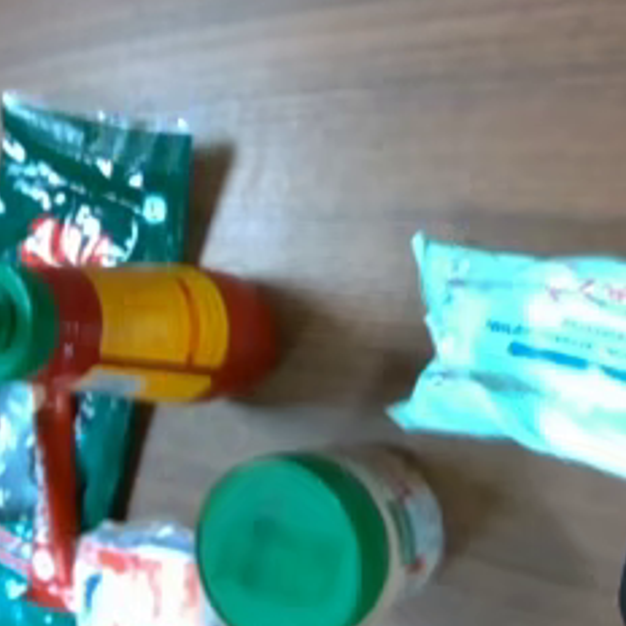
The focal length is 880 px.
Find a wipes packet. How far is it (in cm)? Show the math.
Pixel: (592, 368)
Endpoints: (571, 460), (597, 257)
Apparent size = sqrt((597 - 571)**2 + (460 - 257)**2) = 205 px
Physical size ~ 7.1 cm
Distance = focal length * physical size / apparent size = 880 * 7.1 / 205 = 30.5 cm
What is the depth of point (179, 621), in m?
0.38
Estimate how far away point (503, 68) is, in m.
0.36
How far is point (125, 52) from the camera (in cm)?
48.0
